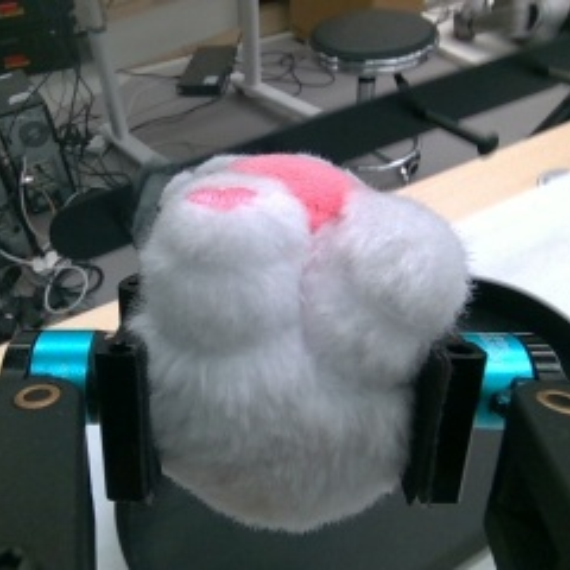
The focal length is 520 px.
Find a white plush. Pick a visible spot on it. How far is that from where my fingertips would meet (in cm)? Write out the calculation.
Where the fingertips would meet: pixel (260, 318), depth: about 11.4 cm
White plush: pixel (281, 357), depth: about 7.5 cm
Forward = object depth - fingertip depth = 7.5 - 11.4 = -3.9 cm
Right of the fingertips: about 0.0 cm
Down from the fingertips: about 0.3 cm
Straight-line distance = sqrt(forward^2 + right^2 + down^2) = sqrt((-3.9)^2 + 0.0^2 + 0.3^2) = 3.9 cm
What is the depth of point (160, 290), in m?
0.08
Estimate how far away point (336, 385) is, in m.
0.08
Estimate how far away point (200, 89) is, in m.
2.13
